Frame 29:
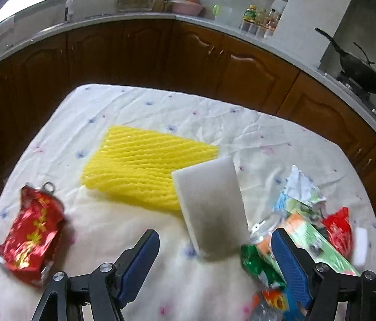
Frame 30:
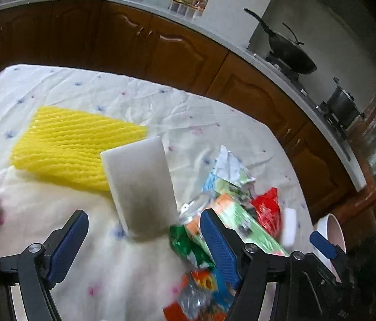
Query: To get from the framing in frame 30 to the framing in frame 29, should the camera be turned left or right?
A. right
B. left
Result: B
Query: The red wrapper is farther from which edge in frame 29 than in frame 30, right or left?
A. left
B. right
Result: A
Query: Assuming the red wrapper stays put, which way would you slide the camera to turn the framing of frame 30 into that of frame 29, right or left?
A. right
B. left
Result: B
